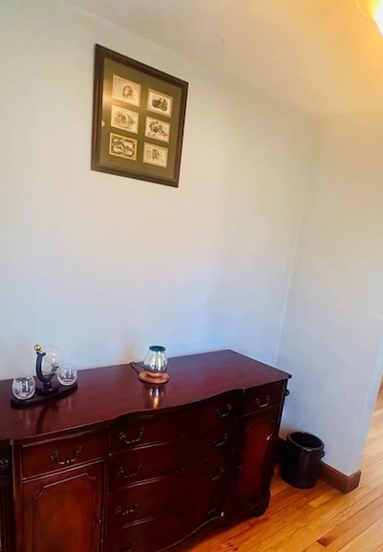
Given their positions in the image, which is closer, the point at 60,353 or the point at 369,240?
the point at 60,353

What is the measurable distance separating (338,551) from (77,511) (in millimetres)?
1476

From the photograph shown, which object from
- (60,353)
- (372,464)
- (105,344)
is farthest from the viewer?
(372,464)

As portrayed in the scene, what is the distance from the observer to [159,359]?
1.65 m

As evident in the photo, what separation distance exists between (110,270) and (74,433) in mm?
834

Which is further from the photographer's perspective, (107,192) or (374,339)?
(374,339)

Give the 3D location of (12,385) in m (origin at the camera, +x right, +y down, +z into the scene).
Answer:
(-0.70, 0.44, 1.33)

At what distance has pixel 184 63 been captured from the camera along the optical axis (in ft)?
6.34

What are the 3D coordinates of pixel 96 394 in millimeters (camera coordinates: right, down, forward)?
(-399, 509, 1423)

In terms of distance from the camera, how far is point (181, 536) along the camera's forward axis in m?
1.51

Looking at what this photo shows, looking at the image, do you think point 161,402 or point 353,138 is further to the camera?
point 353,138

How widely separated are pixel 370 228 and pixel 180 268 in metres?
1.20

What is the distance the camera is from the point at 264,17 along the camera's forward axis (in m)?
1.57

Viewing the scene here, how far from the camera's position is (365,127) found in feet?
7.63

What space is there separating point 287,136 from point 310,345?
1.37 metres

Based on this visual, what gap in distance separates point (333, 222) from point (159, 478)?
1913 millimetres

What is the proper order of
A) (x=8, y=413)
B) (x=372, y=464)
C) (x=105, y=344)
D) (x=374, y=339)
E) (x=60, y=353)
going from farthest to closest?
(x=372, y=464)
(x=374, y=339)
(x=105, y=344)
(x=60, y=353)
(x=8, y=413)

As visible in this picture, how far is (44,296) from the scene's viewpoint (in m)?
1.60

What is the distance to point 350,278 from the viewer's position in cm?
231

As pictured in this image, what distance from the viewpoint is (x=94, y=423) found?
119cm

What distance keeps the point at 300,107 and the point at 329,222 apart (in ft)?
2.36

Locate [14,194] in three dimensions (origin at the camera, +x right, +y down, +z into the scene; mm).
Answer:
(-715, -308, 1517)

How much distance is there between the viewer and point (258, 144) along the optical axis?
2.27 metres
